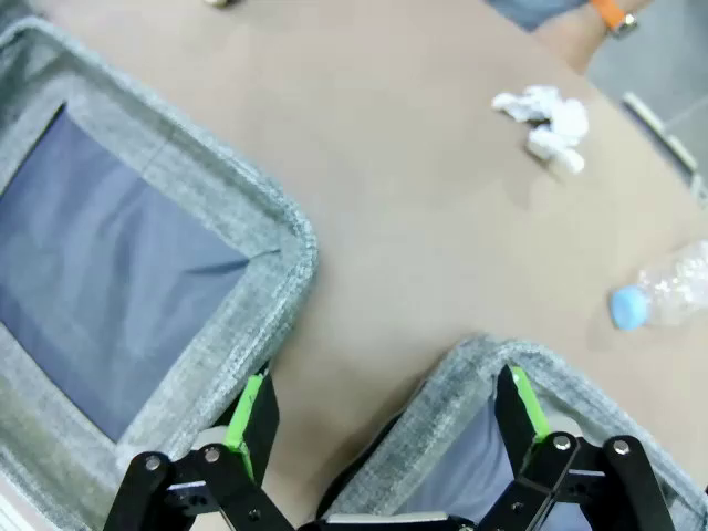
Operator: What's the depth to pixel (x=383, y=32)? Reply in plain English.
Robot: About 28.0 cm from the camera.
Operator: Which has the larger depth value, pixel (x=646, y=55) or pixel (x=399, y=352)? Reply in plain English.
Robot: That's pixel (x=646, y=55).
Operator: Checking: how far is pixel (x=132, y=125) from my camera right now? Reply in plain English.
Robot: Depth: 24.1 cm.
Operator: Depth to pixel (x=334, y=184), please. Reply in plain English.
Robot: 26.0 cm, roughly.
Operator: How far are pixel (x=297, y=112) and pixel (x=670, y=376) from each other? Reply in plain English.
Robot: Just about 37.7 cm.
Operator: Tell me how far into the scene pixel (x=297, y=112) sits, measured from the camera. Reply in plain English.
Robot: Approximately 26.4 cm.
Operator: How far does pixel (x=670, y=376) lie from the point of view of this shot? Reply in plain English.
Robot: Somewhere near 26.9 cm.
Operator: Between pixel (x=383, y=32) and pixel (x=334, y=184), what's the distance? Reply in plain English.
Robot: 13.8 cm
